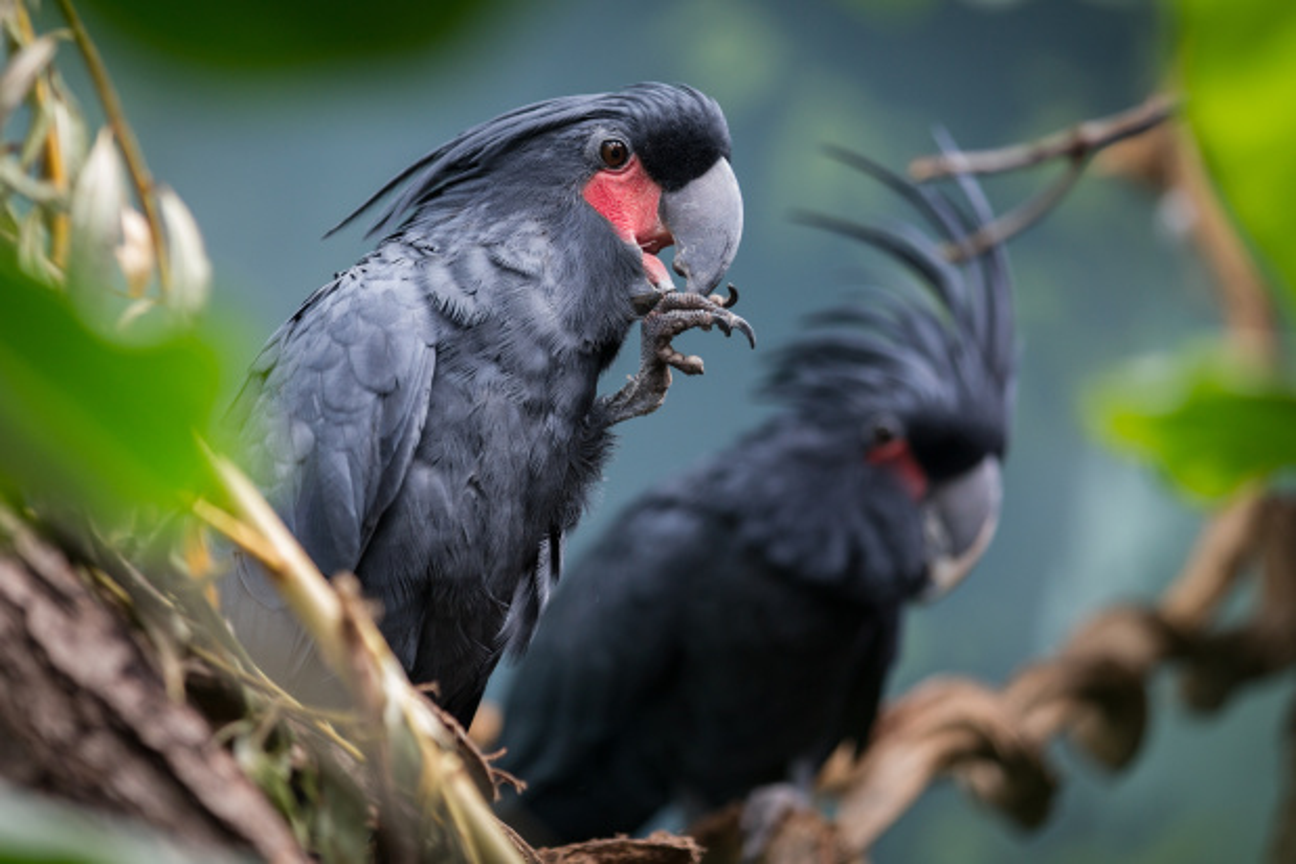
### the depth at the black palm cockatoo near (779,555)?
113.4 cm

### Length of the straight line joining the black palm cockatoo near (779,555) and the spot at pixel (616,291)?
40.2 cm

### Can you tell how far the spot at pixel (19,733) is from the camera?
49.8 cm

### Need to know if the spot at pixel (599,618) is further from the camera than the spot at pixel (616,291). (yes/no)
Yes

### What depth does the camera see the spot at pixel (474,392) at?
74.8 cm

